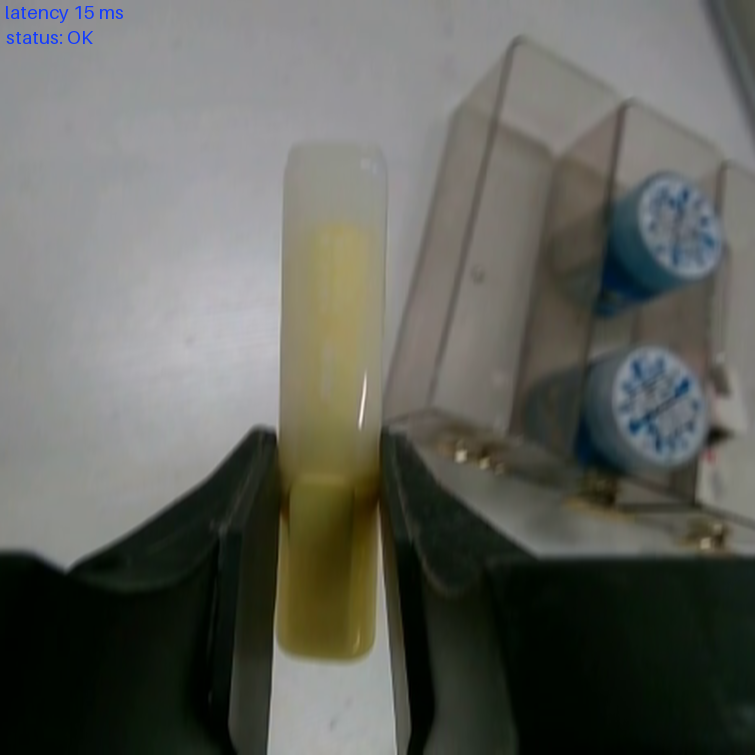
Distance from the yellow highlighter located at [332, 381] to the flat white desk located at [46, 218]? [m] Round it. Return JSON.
{"result_m": 0.23}
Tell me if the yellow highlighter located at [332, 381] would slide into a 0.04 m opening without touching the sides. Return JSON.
{"result": true}
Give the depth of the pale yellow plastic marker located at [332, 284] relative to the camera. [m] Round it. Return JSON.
{"result_m": 0.14}
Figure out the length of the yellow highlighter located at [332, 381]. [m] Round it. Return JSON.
{"result_m": 0.11}
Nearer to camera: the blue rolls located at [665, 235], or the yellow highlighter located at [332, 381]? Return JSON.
{"result": "yellow highlighter"}
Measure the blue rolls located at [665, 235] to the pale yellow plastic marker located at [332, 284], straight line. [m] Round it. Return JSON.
{"result_m": 0.27}
